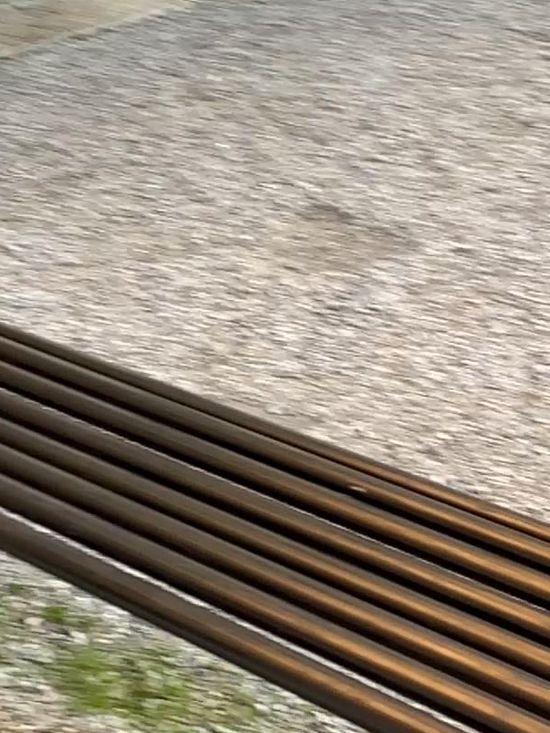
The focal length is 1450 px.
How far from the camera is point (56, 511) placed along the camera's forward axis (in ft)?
6.71

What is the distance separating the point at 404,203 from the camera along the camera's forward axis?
15.1 feet

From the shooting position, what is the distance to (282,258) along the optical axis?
13.9 ft

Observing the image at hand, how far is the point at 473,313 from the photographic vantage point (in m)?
3.90

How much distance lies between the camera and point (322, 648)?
178 centimetres

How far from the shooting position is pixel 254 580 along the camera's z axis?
1.90 meters

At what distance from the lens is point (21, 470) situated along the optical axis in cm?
217

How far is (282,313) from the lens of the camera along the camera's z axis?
3.90 meters
